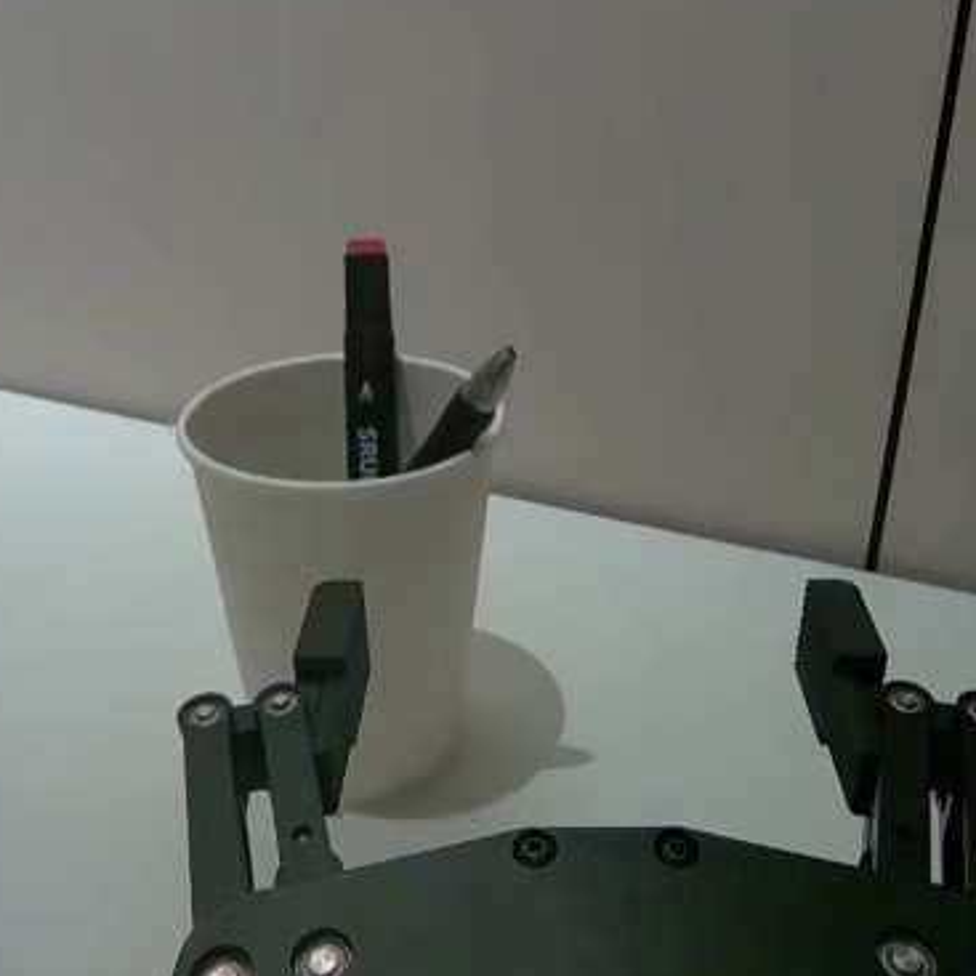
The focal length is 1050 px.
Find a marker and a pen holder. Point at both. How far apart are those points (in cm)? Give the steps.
Marker: at (469, 413), depth: about 26.6 cm
Pen holder: at (261, 434), depth: about 31.5 cm
Gap across the image: about 6.5 cm
Depth gap = 31.5 - 26.6 = 4.9 cm
Distance = sqrt(gap across the image^2 + depth gap^2) = sqrt(6.5^2 + 4.9^2) = 8.1 cm
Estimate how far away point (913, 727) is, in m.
0.14
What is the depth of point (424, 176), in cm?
43.7
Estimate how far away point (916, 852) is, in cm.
13.2
